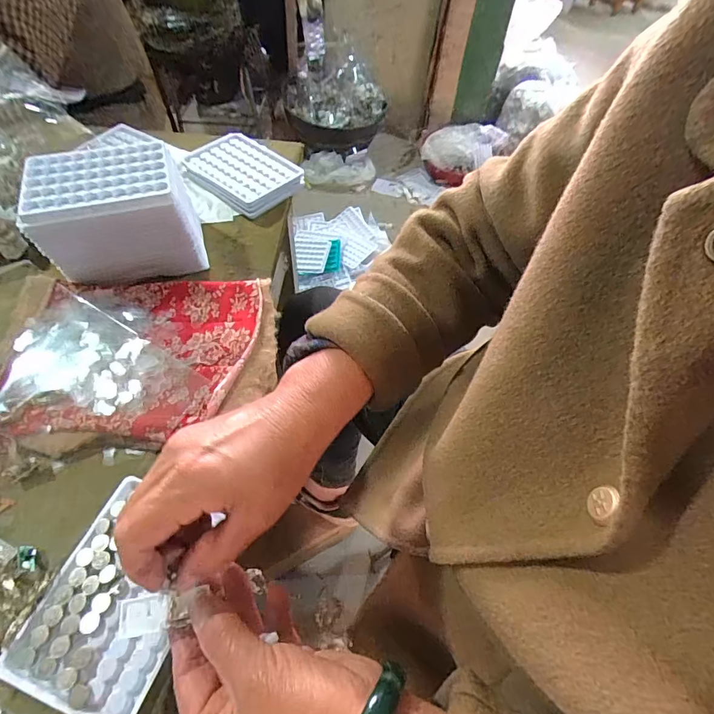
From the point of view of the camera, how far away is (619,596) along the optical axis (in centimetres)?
16.6

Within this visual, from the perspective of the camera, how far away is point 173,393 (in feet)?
1.15

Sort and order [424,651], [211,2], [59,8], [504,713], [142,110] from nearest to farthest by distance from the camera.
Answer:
[504,713] → [424,651] → [59,8] → [142,110] → [211,2]

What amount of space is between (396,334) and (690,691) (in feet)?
0.66

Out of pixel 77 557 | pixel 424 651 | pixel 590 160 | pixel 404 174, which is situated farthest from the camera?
pixel 404 174

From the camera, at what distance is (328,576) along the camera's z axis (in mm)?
913

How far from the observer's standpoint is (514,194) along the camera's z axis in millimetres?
264

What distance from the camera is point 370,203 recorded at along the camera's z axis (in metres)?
1.67

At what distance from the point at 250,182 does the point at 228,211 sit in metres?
0.04

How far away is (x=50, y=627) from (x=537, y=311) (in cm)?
34.2

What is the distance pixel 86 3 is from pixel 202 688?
0.96m

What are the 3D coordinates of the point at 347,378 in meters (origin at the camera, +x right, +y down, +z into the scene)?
(-0.006, 0.014, 0.263)

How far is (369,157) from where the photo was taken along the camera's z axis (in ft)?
5.69

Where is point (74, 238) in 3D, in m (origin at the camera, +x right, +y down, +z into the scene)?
(-0.247, -0.104, 0.364)

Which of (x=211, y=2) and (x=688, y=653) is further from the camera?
(x=211, y=2)

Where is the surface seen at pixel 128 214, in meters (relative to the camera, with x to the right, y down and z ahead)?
(-0.197, -0.123, 0.358)

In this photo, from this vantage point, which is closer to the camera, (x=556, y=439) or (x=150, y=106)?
(x=556, y=439)

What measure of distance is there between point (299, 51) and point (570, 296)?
7.090 feet

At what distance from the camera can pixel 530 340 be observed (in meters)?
0.19

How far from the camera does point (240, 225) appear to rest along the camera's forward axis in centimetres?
48.7

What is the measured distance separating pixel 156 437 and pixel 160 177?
231 mm

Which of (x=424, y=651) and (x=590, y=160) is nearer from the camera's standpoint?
(x=590, y=160)

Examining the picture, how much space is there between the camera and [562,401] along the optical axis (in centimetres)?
18.7
